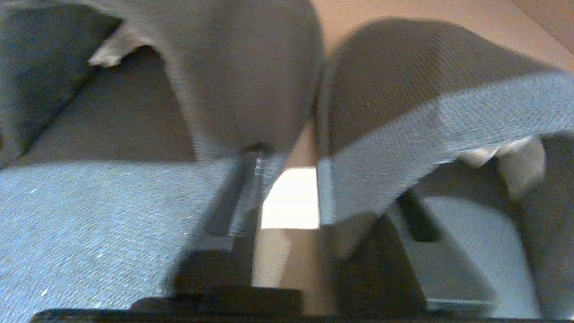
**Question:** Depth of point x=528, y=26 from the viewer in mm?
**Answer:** 315

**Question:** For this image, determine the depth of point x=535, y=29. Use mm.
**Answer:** 313

